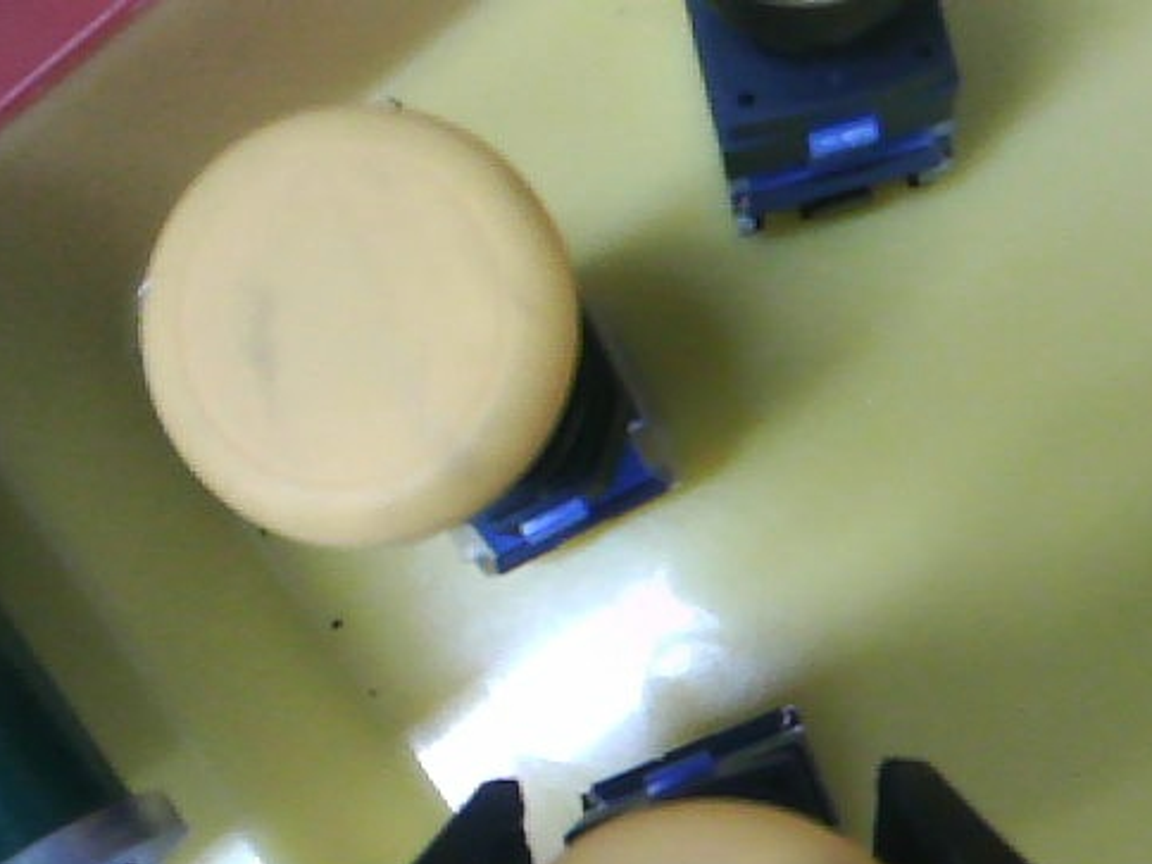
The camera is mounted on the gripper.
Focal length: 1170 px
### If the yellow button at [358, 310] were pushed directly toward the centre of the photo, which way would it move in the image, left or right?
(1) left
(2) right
2

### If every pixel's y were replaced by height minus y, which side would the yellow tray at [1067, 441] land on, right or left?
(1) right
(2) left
1

